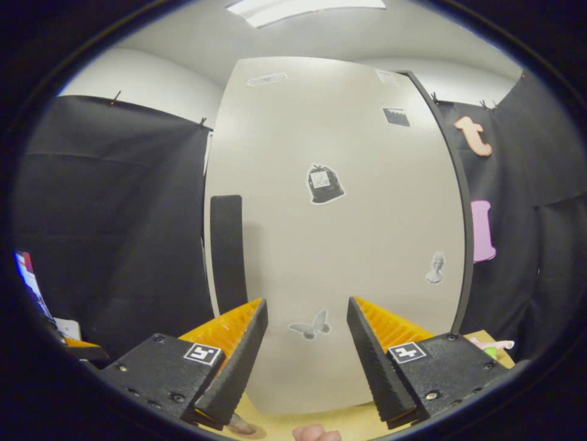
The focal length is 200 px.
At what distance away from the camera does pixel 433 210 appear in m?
0.244

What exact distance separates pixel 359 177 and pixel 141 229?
3.824 ft

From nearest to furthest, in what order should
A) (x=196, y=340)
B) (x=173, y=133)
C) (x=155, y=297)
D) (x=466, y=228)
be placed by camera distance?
1. (x=196, y=340)
2. (x=466, y=228)
3. (x=155, y=297)
4. (x=173, y=133)

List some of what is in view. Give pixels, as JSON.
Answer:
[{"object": "door", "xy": [338, 233]}]

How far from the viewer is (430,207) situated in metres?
0.245

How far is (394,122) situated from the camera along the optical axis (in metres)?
0.265

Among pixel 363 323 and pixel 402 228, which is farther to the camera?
pixel 402 228

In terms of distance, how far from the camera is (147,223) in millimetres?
897

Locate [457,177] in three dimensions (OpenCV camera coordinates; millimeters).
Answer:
(276, -86, 240)

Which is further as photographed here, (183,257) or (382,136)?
(183,257)

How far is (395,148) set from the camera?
0.260 metres

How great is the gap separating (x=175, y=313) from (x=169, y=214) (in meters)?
0.602

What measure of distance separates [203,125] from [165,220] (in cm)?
75.2

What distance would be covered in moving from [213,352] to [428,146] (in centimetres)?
39.0

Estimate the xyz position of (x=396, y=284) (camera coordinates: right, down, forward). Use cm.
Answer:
(14.7, 10.4, 24.0)

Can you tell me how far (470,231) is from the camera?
0.739 feet

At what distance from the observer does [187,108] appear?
4.114ft

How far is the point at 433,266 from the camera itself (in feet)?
0.775
